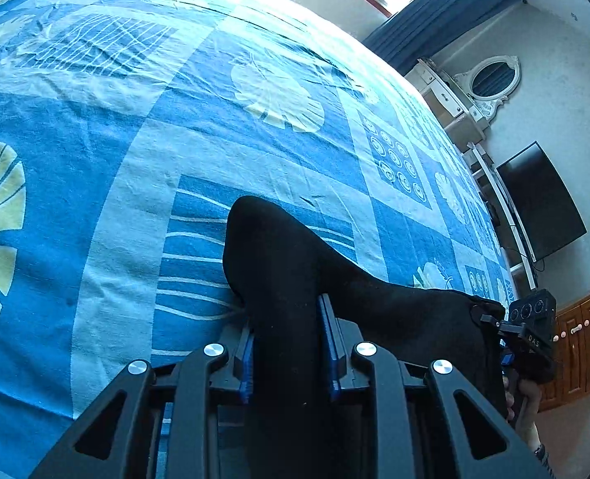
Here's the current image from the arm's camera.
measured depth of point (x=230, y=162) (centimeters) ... 17.0
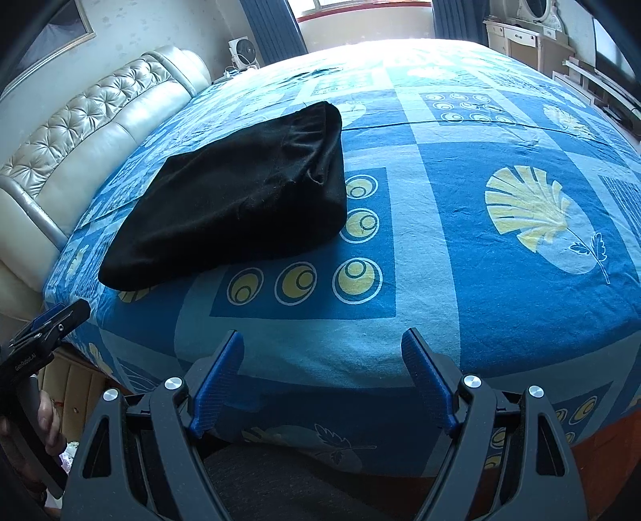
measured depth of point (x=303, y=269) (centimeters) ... 18.7
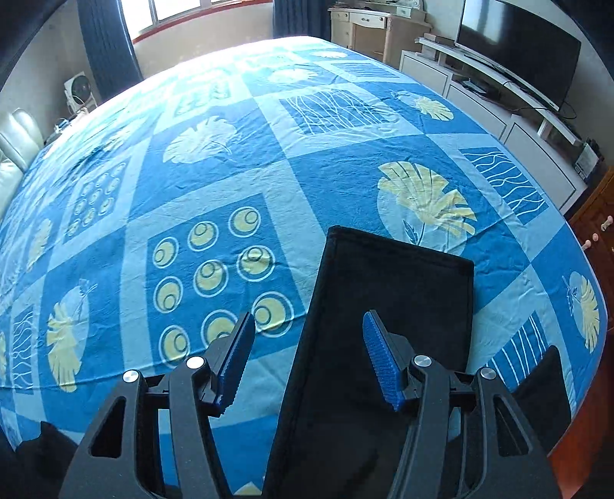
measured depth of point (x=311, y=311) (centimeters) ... 17.1
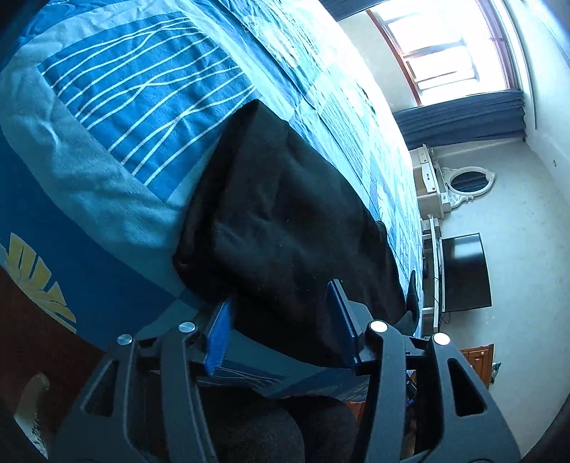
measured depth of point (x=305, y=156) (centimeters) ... 18.3
